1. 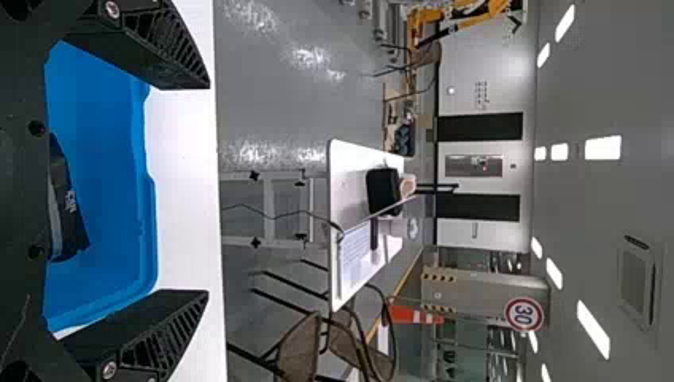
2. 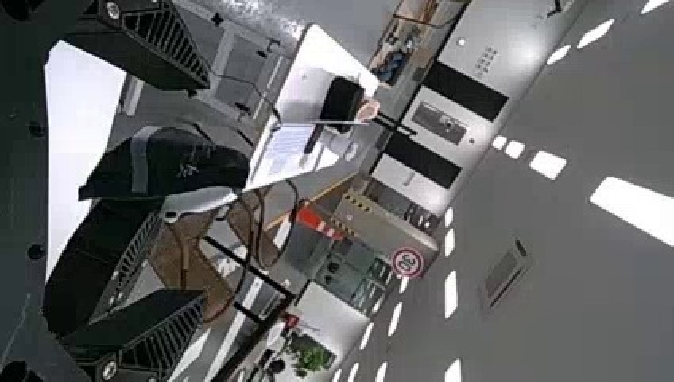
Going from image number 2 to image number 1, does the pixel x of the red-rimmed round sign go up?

yes

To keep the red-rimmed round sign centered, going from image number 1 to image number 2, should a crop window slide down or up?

up

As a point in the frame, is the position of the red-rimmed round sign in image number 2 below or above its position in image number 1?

above

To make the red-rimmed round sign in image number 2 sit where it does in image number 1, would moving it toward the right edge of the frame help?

yes

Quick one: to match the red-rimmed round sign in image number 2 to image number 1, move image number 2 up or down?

down

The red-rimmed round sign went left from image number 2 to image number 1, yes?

no

